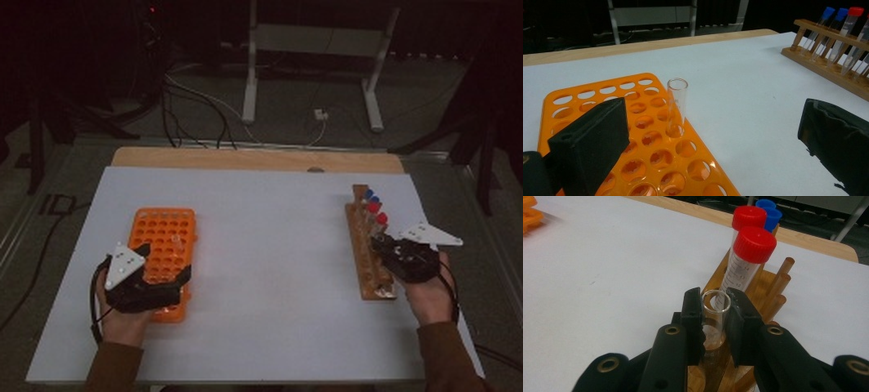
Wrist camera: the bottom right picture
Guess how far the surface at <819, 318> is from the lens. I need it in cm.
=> 22.1 centimetres
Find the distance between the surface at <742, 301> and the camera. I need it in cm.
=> 8.5 centimetres
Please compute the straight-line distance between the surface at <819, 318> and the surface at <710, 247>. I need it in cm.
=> 19.3 centimetres
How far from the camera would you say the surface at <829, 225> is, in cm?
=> 164.4 centimetres
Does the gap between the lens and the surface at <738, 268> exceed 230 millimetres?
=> no
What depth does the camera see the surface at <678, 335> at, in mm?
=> 68 millimetres
